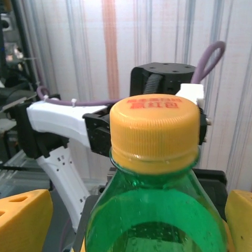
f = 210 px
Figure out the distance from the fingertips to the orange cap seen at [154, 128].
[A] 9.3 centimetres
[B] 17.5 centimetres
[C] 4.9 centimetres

C

